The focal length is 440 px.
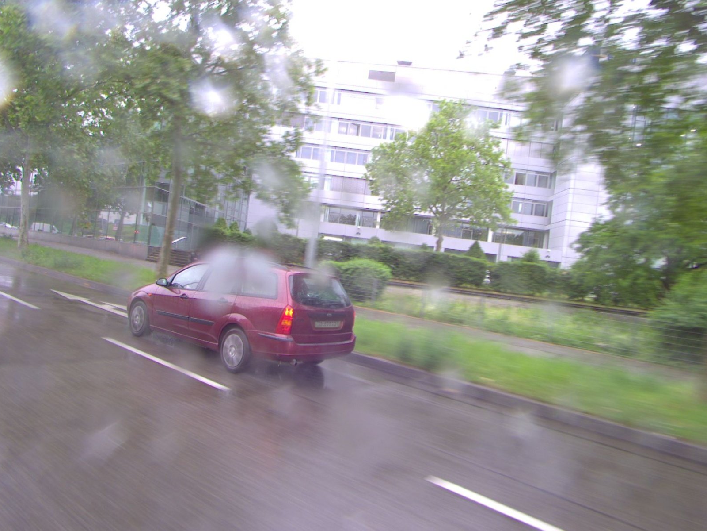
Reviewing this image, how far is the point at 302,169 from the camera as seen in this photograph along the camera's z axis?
14957mm

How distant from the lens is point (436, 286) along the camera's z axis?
25875 millimetres

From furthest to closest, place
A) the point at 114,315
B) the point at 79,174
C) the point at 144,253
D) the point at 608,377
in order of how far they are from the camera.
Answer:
1. the point at 144,253
2. the point at 79,174
3. the point at 114,315
4. the point at 608,377

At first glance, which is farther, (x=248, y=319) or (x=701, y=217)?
(x=701, y=217)

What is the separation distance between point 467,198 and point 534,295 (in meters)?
8.23

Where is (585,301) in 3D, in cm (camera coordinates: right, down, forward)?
(1421, 211, 2610)

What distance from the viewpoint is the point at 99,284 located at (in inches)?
566

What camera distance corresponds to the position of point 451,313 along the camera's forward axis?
17.3 meters

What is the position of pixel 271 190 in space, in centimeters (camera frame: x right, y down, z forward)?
(-260, -227, 1405)

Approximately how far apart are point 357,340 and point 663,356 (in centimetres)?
1232

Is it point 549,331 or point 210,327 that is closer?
point 210,327

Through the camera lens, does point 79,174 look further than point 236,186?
Yes

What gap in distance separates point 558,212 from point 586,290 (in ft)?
100

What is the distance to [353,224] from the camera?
64.3 m

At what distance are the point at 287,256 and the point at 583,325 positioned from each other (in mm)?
16541

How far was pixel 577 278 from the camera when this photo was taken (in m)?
24.0

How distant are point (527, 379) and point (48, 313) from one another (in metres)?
8.91

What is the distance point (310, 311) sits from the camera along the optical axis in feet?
17.7

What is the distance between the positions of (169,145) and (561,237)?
46.2 m

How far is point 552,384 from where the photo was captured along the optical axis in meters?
7.05

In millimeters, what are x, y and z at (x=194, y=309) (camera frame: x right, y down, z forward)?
(-2344, 626, 6541)

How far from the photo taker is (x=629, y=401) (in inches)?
248

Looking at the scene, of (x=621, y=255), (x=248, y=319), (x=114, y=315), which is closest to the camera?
(x=248, y=319)
